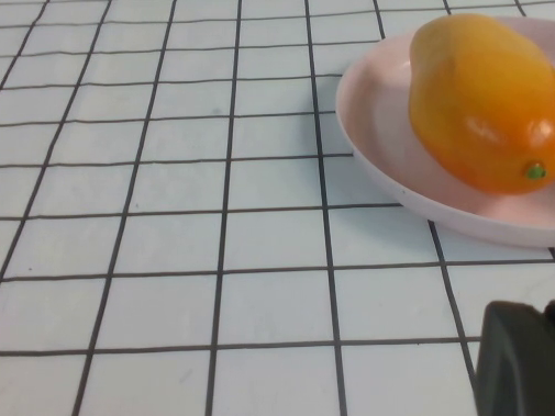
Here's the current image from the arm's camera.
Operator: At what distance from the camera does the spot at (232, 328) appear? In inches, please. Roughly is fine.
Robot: Roughly 11 inches from the viewpoint.
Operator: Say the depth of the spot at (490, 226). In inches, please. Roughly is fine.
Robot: The depth is 11 inches.
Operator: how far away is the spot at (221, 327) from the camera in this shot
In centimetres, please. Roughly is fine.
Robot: The depth is 27 centimetres.
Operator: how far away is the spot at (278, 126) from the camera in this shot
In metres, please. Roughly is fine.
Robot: It's roughly 0.38 metres from the lens.
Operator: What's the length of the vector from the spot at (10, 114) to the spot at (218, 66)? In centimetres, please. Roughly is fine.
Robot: It's about 13 centimetres.
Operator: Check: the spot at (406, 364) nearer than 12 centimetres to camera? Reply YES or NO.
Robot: NO
